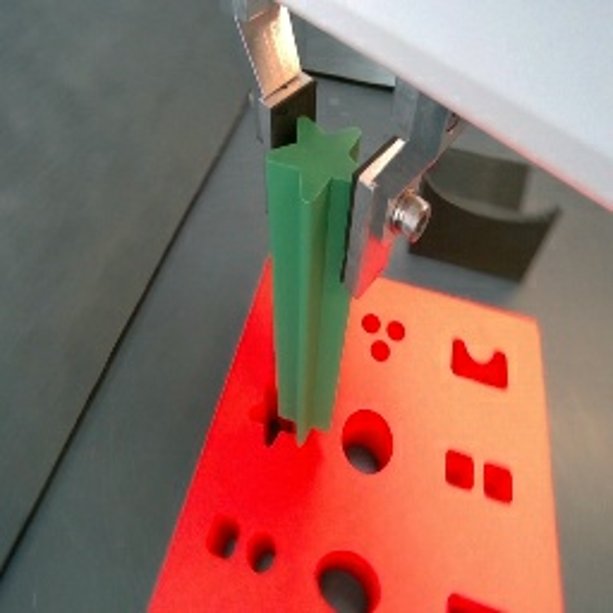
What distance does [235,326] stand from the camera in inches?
14.31

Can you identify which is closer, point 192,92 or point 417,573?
point 417,573

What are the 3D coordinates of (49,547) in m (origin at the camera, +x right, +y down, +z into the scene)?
(-0.186, 0.133, 0.276)

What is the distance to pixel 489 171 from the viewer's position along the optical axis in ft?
1.39

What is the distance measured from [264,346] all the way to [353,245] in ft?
0.60

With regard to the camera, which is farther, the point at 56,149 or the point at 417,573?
the point at 56,149

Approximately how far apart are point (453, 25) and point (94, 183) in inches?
13.87

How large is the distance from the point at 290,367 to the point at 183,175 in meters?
0.30

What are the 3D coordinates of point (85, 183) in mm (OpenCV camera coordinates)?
(-193, -85, 334)

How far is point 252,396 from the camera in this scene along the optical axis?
0.28 m

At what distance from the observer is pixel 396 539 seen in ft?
0.76

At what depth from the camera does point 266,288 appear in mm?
322

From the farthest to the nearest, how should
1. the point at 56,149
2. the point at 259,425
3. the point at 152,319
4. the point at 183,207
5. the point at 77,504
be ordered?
the point at 183,207
the point at 152,319
the point at 56,149
the point at 77,504
the point at 259,425

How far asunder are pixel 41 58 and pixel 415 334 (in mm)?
354

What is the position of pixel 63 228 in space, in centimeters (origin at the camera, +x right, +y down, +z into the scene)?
(-20.0, -5.1, 31.6)

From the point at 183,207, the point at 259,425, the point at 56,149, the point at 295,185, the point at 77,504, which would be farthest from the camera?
the point at 183,207

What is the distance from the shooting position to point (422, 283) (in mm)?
383

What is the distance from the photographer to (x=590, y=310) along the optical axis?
1.211 feet

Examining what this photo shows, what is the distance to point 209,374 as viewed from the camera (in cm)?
34.0

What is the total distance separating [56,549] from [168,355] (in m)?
0.14

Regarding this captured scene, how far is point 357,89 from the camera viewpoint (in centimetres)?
54.9

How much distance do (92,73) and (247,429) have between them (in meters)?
0.29

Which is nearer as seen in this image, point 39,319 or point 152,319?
point 39,319
